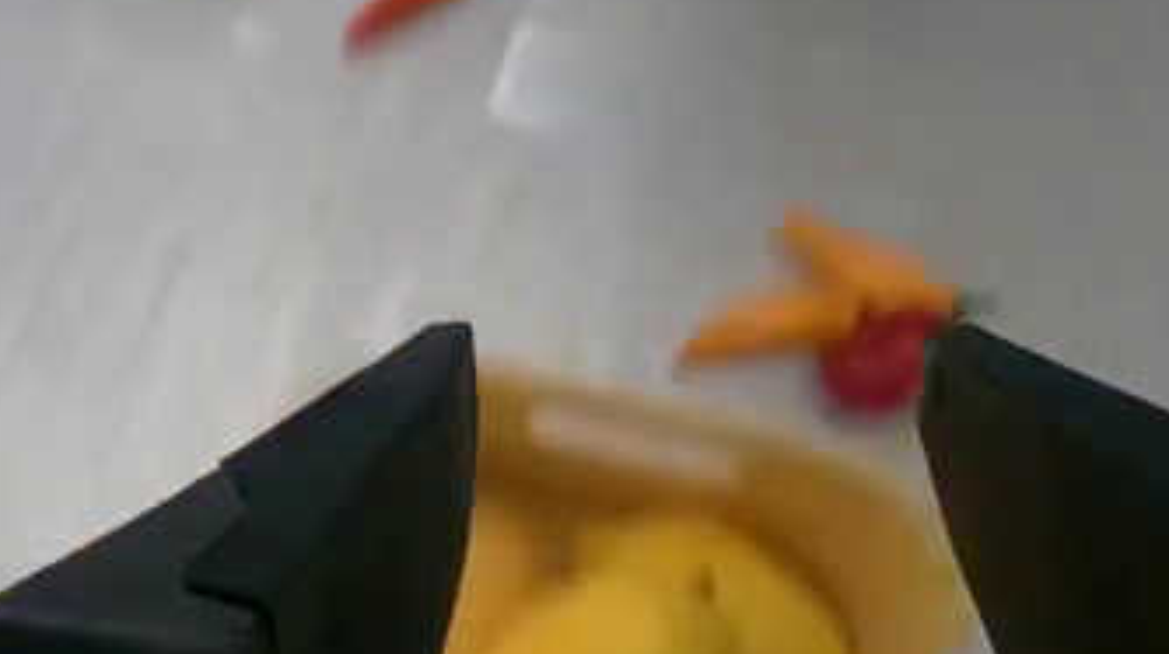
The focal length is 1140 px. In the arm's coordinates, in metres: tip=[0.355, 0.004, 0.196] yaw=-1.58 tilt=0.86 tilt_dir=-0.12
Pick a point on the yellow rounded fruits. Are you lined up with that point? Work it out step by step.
Yellow rounded fruits: pixel (642, 641)
Spot straight below the gripper: (573, 599)
Error right in the image ≈ 0.012 m
Error up in the image ≈ -0.008 m
Image right, in the arm's axes = (cos(yaw), sin(yaw)) = (cos(-1.58), sin(-1.58)) = (-0.009, -1.000)
Image up, in the arm's axes = (-sin(yaw), cos(yaw)) = (1.000, -0.009)
Move = error right × image right + error up × image up = 0.012 × (-0.009, -1.000) + (-0.008) × (1.000, -0.009) = (-0.008, -0.012) m
Target = tip + move = (0.355, 0.004) + (-0.008, -0.012) = (0.347, -0.008) m
Distance to move = √((-0.008)² + (-0.012)²) = 0.014 m
Lined up (within 0.02 m)? 0.014 < 0.02, so yes
